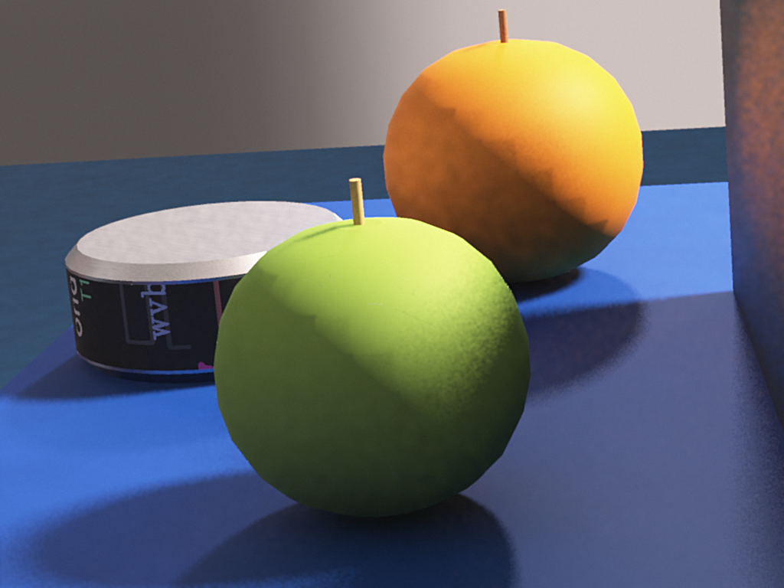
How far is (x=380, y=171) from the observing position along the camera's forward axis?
4734 mm

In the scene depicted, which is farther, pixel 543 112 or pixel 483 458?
pixel 543 112

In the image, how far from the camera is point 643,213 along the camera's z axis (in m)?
0.746

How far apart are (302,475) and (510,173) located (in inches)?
7.71

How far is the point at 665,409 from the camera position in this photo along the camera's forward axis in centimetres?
53.3

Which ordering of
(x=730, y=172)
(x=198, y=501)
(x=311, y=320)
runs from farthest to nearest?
(x=730, y=172)
(x=198, y=501)
(x=311, y=320)

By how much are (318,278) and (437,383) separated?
35 millimetres

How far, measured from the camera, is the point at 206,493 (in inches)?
19.75

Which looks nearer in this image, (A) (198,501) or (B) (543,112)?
(A) (198,501)

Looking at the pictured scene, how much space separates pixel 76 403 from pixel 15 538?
0.335 feet

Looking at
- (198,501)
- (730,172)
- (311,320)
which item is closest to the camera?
(311,320)

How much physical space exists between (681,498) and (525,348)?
4.9 centimetres

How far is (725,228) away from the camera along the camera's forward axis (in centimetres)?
71.5

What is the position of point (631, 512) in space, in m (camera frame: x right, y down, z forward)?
(0.053, 0.049, 0.465)

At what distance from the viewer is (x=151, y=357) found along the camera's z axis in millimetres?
588

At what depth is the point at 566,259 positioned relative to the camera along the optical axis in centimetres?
64.7

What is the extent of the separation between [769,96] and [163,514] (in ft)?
0.564

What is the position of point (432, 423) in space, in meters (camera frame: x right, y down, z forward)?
(0.009, 0.028, 0.446)

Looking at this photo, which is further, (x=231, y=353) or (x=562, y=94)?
(x=562, y=94)

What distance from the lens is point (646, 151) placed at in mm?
4692

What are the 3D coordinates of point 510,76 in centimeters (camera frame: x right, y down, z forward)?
(3.6, -6.6, 63.4)

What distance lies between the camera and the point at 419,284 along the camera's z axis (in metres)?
0.449

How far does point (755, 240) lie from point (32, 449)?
0.197 meters
